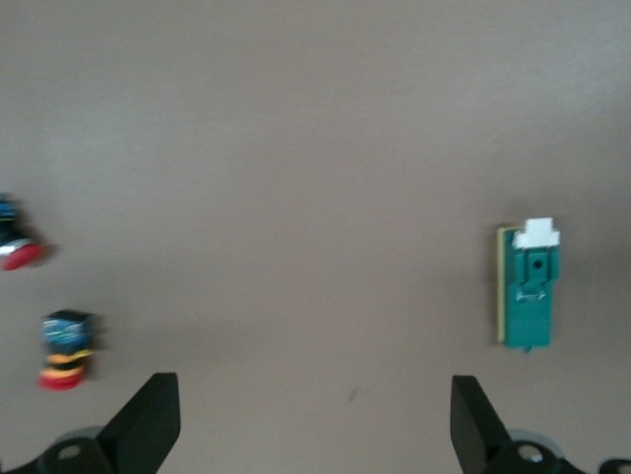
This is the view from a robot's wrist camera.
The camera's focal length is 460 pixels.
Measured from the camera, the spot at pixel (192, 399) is 19.9 in away.
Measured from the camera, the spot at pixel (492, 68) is 17.3 in away.
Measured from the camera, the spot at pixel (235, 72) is 17.8 in away.
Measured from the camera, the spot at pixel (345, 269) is 18.7 in away.
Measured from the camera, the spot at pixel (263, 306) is 19.1 in away.
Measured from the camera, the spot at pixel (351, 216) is 18.4 in away.
